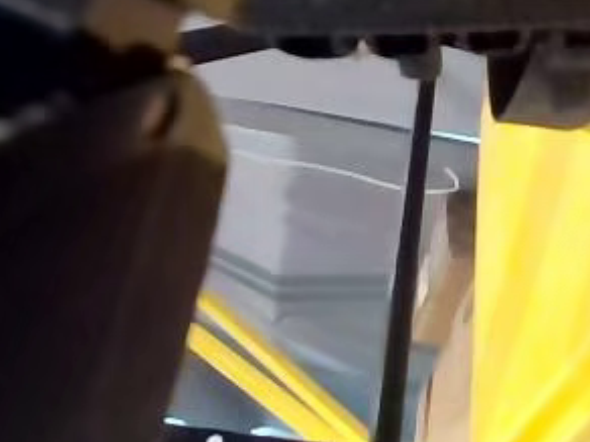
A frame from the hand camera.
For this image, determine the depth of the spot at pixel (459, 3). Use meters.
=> 0.057 meters.
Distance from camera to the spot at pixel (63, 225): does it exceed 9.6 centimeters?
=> No.
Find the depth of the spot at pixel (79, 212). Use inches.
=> 2.0 inches.
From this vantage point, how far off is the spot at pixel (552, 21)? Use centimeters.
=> 5.9 centimeters.
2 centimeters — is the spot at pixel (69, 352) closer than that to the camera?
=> No.
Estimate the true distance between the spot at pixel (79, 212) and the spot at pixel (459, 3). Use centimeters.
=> 4.0 centimeters.
